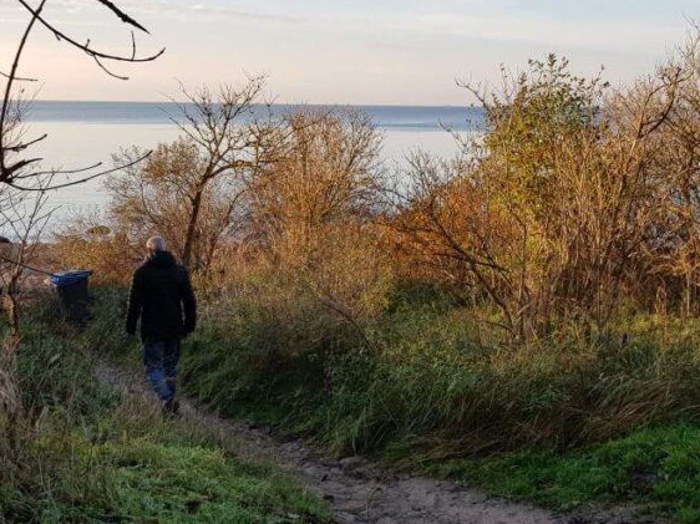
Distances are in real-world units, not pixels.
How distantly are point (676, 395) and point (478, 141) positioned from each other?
6.92 m

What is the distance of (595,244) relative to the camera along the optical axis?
35.2 ft

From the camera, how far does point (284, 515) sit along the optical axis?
6.80 meters

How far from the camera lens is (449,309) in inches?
552

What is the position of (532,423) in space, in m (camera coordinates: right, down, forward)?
(1.77, 1.57, 8.91)

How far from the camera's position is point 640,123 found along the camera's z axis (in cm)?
1034

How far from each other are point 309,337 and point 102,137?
57046 millimetres

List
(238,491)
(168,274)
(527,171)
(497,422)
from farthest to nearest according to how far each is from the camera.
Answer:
1. (527,171)
2. (168,274)
3. (497,422)
4. (238,491)

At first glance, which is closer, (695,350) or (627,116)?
(695,350)

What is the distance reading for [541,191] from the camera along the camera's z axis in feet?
42.2

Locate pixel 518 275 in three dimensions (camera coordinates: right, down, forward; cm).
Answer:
(203, 16, 1109)

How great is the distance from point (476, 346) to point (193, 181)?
12445 millimetres

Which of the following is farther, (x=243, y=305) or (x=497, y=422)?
(x=243, y=305)

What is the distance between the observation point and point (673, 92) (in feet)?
41.5

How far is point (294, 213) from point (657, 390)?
11.4m

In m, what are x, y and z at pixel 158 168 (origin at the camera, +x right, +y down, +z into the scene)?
(-4.30, -2.11, 21.59)

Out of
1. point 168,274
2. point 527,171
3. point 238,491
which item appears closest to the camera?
point 238,491

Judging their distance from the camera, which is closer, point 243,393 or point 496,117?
point 243,393

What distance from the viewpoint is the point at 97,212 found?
2429 centimetres

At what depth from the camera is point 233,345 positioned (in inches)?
520

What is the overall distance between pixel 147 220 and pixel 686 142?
1294 centimetres

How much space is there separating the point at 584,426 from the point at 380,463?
6.82 ft

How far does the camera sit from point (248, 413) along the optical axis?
38.6 feet
